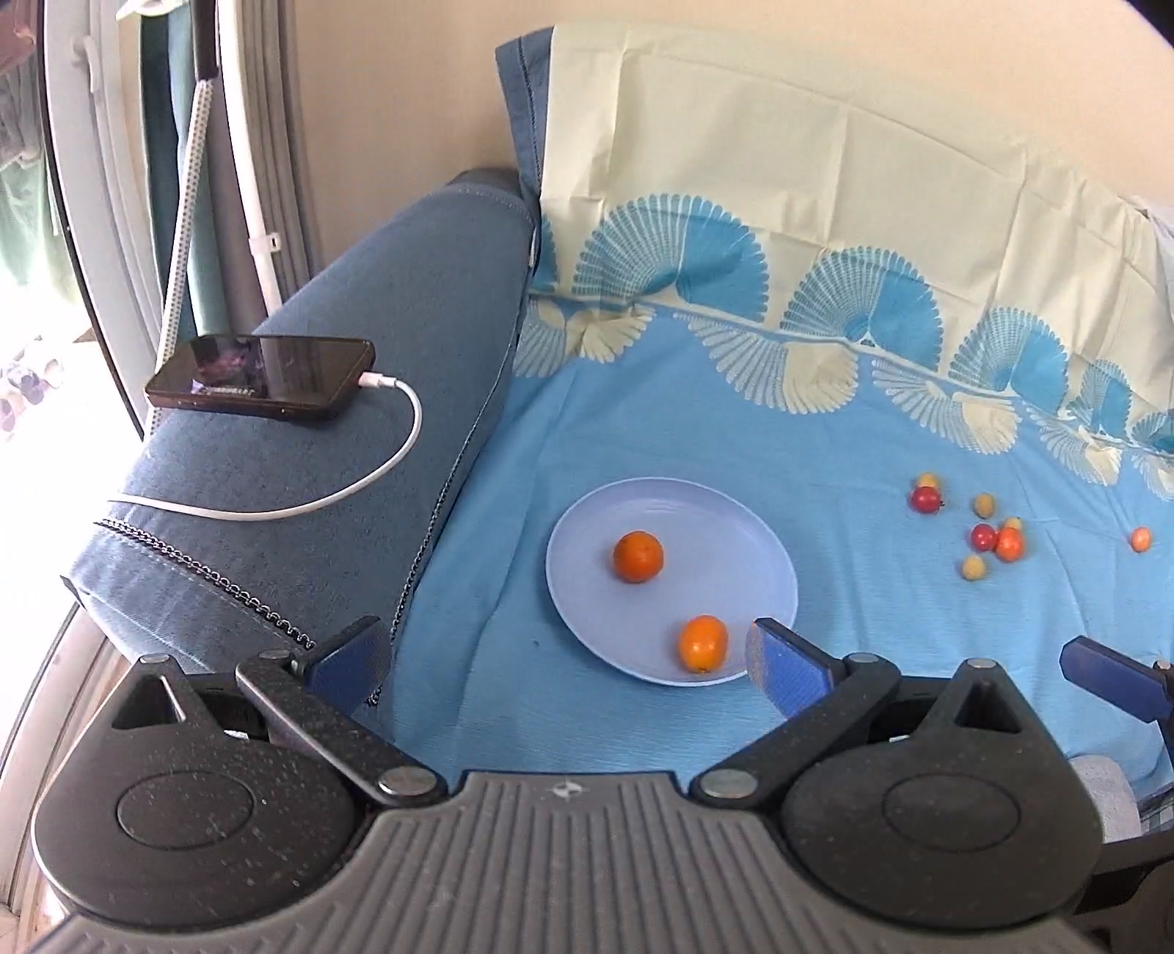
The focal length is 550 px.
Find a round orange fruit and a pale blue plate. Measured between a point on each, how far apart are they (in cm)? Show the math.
Round orange fruit: at (639, 556), depth ~ 40.3 cm
Pale blue plate: at (734, 544), depth ~ 44.1 cm
Difference in the image plane ~ 8.6 cm
Depth difference = 44.1 - 40.3 = 3.8 cm
Total distance = sqrt(difference in the image plane**2 + depth difference**2) = sqrt(8.6**2 + 3.8**2) = 9.4 cm
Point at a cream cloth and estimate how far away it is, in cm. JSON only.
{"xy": [808, 184], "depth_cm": 58.6}
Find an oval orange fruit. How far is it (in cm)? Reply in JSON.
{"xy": [703, 643], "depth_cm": 35.1}
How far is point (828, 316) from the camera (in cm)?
66.8
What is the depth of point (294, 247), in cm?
82.8
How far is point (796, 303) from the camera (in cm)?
66.2
